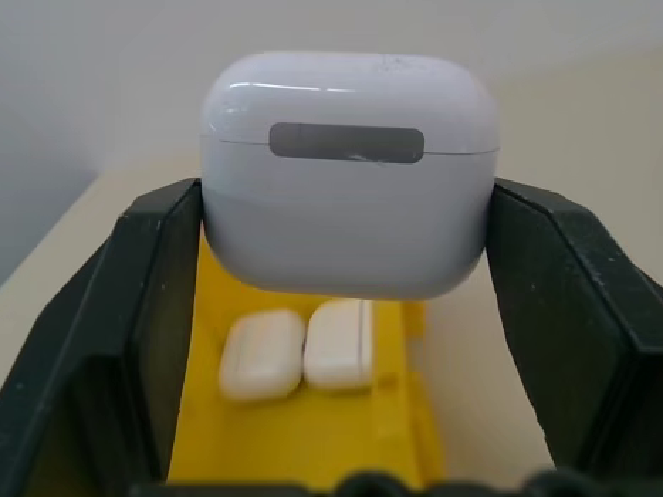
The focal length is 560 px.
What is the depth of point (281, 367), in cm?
26.2
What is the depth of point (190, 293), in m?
0.090
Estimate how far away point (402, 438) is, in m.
0.151
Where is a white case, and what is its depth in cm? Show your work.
Position in the image: (348, 164)
Endpoints: (202, 171), (493, 179)
Span in pixels = sqrt((493 - 202)^2 + (179 - 171)^2) = 291 px
Actual span ≈ 4.7 cm
Distance = focal length * actual span / span in pixels = 560 * 4.7 / 291 = 9.0 cm
